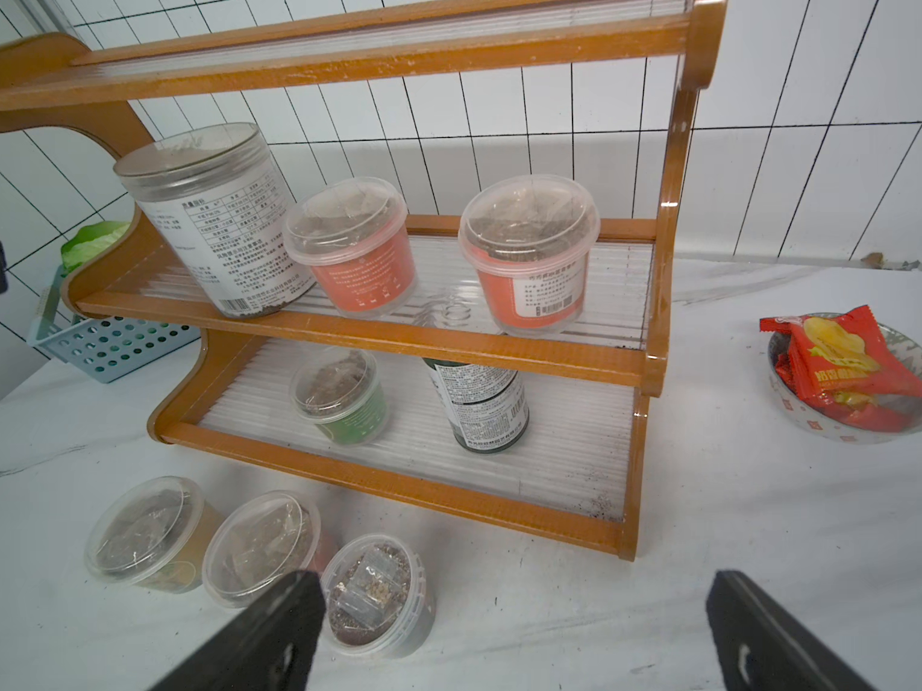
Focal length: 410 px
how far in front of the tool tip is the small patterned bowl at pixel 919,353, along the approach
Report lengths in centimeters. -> approx. 23.6 cm
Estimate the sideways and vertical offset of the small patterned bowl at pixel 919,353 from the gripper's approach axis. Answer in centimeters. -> right by 32.4 cm and down by 5.3 cm
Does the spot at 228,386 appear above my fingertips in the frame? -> yes
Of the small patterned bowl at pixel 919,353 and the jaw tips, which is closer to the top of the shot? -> the small patterned bowl at pixel 919,353
